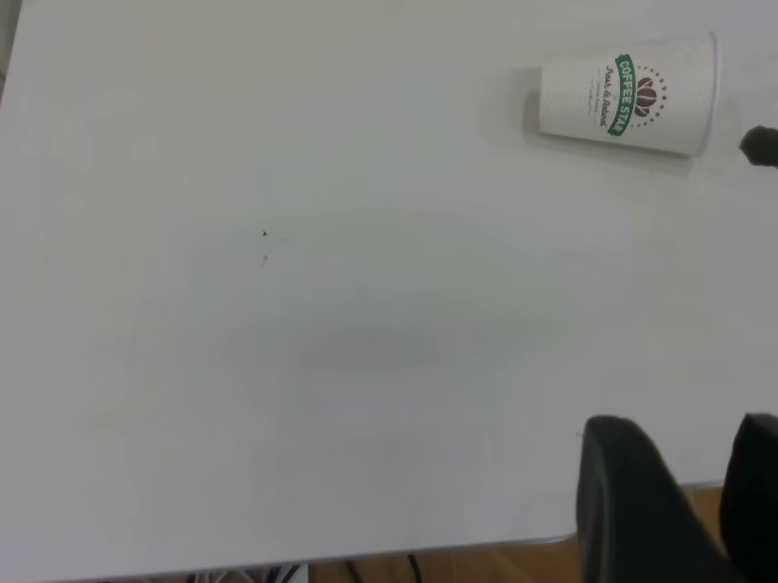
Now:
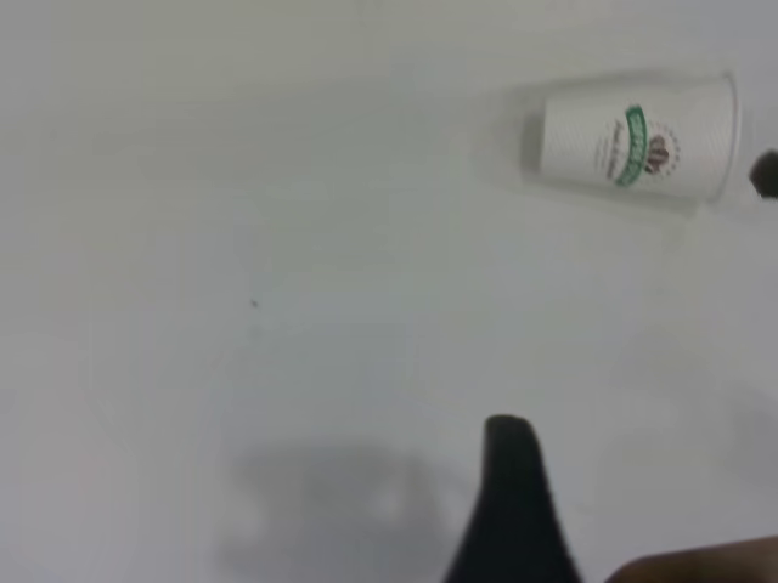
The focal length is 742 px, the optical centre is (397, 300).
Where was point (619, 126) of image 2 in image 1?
[609, 71]
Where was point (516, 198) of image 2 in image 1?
[515, 156]
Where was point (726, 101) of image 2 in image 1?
[707, 46]
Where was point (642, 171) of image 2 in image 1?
[633, 114]
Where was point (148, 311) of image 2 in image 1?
[158, 232]
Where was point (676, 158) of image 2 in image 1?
[663, 98]
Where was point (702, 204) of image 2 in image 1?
[693, 169]
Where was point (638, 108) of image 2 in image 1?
[627, 56]
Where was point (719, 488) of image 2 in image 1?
[714, 423]
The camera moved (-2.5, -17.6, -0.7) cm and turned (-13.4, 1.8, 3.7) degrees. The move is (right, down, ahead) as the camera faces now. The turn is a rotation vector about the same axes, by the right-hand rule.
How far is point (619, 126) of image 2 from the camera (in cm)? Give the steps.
Match in image 1: (609, 71)
Lens distortion: small
Without the rotation = (609, 71) rotated by (13.4, -1.8, -3.7) degrees = (583, -149)
Shift in y = -149 - 126 = -275 px
Pixels from centre = -149 - 300 = -449 px
Depth = (focal length * move down - pixels from centre * move ahead) / shift = (742 * (-17.6) - (-449) * (-0.7)) / (-275) = (-13059.2 - 314.3) / (-275) = -13373.5 / (-275) = 48.6 cm
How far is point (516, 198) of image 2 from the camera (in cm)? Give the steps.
Match in image 1: (515, 156)
Lens distortion: small
Without the rotation = (515, 156) rotated by (13.4, -1.8, -3.7) degrees = (483, -42)
Shift in y = -42 - 198 = -240 px
Pixels from centre = -42 - 300 = -342 px
Depth = (focal length * move down - pixels from centre * move ahead) / shift = (742 * (-17.6) - (-342) * (-0.7)) / (-240) = (-13059.2 - 239.4) / (-240) = -13298.6 / (-240) = 55.4 cm
